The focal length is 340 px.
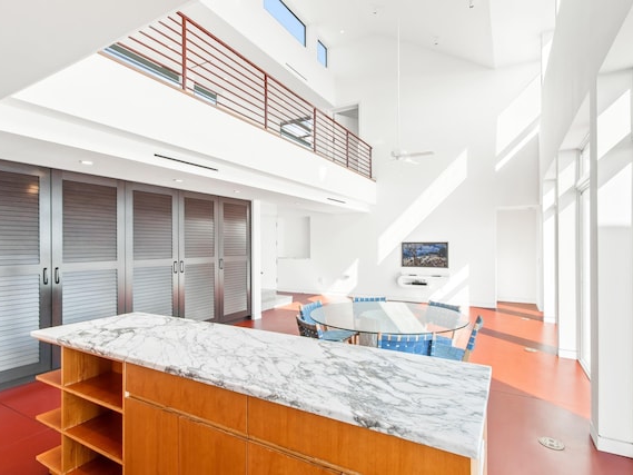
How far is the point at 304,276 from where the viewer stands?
10.3 m

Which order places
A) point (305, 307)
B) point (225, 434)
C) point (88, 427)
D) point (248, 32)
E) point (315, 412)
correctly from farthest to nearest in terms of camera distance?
point (248, 32) > point (305, 307) > point (88, 427) > point (225, 434) > point (315, 412)

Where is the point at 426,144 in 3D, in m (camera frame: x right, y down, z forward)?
(2.81, -2.37, 8.64)

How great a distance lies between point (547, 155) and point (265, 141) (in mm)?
4635

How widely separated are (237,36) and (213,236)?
385cm

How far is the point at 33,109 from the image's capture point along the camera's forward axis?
8.60 feet

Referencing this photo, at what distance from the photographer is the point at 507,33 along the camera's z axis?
6.73 meters

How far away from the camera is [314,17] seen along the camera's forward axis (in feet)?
27.9

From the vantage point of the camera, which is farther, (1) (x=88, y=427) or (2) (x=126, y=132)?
(2) (x=126, y=132)

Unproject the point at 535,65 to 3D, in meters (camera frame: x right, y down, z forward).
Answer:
(4.85, -3.81, 7.46)

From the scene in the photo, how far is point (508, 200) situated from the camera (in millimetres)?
7714

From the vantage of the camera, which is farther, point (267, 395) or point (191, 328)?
point (191, 328)

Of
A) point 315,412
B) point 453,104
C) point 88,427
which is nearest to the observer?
point 315,412

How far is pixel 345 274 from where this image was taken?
9.58 m

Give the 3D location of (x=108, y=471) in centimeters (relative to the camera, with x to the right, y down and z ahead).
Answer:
(-122, 138, 203)

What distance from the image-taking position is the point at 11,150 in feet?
10.3

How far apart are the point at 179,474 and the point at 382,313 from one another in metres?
2.82

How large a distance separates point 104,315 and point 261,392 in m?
4.09

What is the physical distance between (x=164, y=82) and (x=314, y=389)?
3393 mm

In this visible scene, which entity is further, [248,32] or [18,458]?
[248,32]

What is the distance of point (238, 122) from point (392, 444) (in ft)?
13.5

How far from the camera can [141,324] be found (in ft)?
7.46

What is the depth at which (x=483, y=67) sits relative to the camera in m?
8.02
